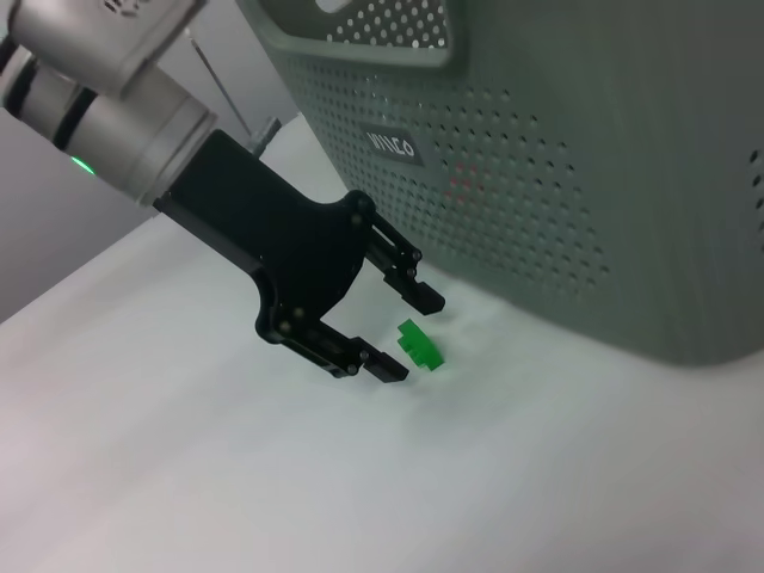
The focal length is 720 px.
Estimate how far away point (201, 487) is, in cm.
40.5
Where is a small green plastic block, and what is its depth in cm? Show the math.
Position in the image: (420, 344)
Endpoints: (399, 324), (437, 368)
Size in pixels = sqrt((437 - 399)**2 + (368 - 324)**2) = 58 px
Real size ~ 3.4 cm
Distance from the camera = focal length * real size / size in pixels = 720 * 3.4 / 58 = 42.2 cm
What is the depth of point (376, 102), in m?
0.355
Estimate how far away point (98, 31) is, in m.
0.257
